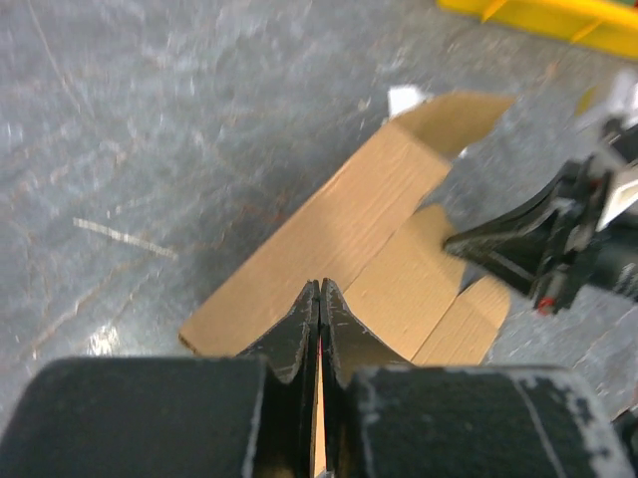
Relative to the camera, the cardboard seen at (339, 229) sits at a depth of 214 mm.
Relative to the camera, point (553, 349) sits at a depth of 379 mm.
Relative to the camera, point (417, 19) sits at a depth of 377 mm.
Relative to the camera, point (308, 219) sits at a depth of 217 mm.
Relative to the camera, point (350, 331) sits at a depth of 94 mm.
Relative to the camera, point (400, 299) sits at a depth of 327 mm.
